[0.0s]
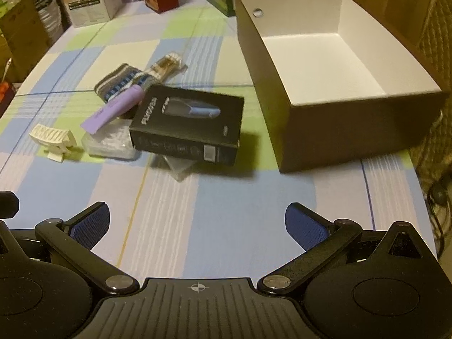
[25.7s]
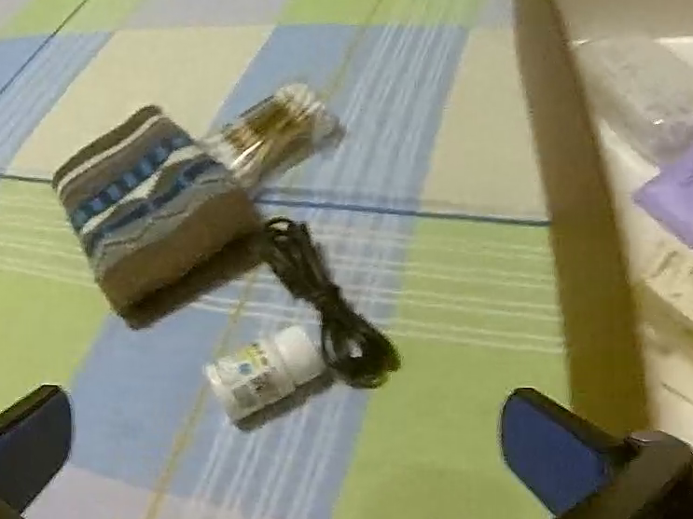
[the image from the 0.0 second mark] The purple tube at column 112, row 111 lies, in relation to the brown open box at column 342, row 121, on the left side of it in the image.
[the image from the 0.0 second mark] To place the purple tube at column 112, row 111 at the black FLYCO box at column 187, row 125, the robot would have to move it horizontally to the right in the image.
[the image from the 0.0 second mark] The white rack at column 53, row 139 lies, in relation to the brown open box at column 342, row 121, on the left side of it in the image.
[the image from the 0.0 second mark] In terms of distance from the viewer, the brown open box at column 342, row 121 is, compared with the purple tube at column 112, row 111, closer.
